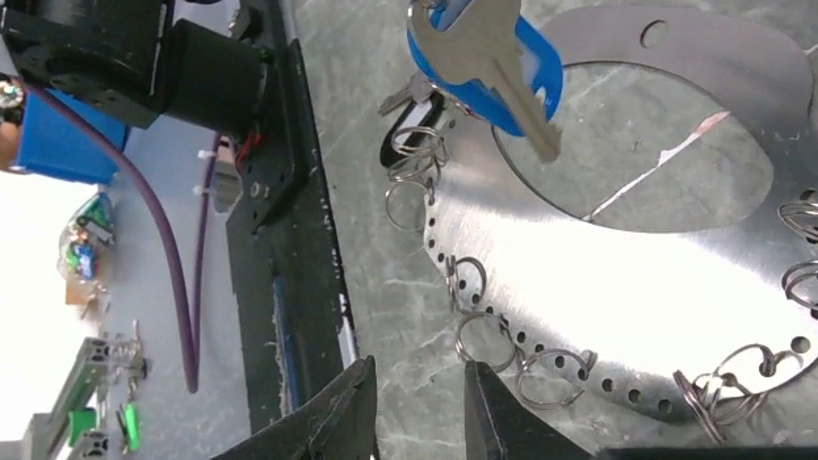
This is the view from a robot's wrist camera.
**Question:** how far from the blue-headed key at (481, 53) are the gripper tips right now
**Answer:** 78 mm.

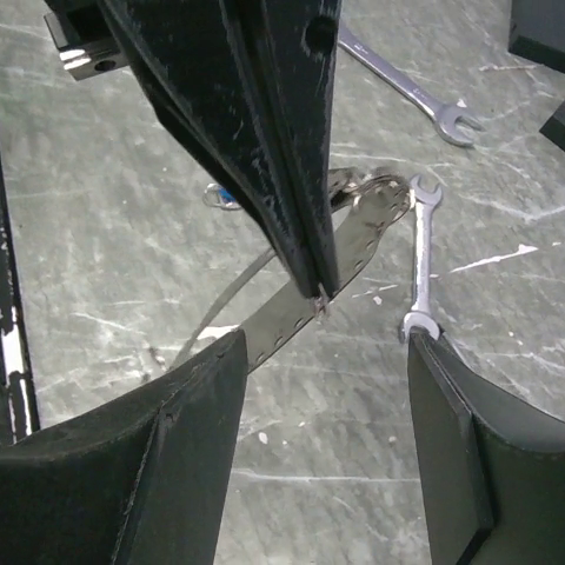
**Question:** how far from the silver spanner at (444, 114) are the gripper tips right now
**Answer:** 436 mm.

